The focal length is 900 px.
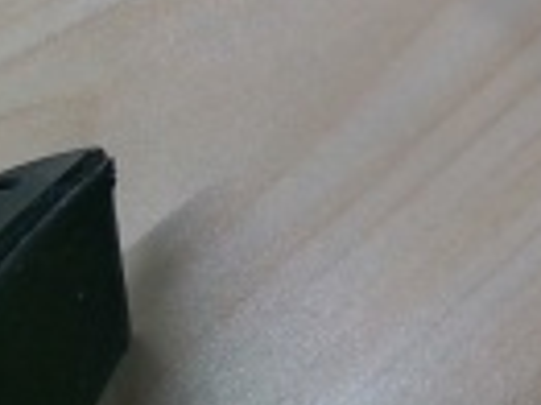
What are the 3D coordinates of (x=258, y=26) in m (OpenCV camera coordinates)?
(-0.001, -0.023, 0.118)

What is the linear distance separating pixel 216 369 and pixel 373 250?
0.021m

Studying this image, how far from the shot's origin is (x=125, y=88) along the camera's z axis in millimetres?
118

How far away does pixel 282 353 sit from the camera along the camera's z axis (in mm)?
101

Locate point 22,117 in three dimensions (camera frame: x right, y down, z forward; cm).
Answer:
(-3.0, -1.1, 11.8)

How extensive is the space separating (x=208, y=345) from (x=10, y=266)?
35 millimetres

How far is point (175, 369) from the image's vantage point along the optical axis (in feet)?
0.337

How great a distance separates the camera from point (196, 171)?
0.366ft

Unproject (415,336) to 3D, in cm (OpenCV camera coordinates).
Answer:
(1.6, 1.5, 9.9)

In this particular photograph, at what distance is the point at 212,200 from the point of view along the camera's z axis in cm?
11.0

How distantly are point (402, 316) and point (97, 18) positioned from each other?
0.057m

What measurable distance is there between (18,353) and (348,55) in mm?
58

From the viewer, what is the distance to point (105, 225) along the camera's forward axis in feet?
0.280

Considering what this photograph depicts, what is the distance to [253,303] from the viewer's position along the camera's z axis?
10.4cm

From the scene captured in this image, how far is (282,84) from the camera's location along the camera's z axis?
11.4cm

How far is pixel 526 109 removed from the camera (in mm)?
107

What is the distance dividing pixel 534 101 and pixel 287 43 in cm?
3.3

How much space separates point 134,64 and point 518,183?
0.051m
